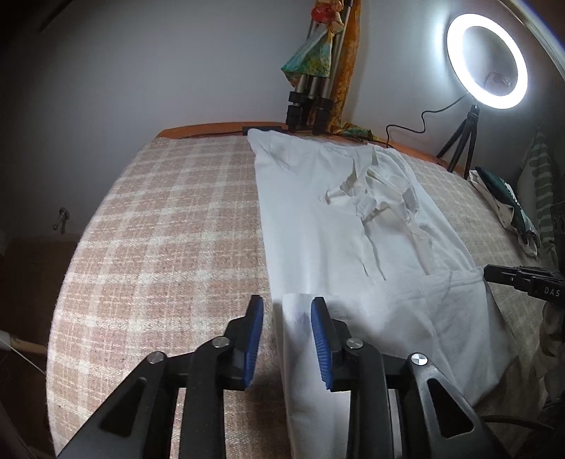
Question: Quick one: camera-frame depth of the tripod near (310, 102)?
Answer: It's about 32.5 centimeters away.

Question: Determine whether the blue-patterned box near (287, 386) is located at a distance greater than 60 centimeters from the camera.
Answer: The camera can't see the blue-patterned box from here.

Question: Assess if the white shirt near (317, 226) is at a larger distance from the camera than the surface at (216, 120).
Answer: Nope.

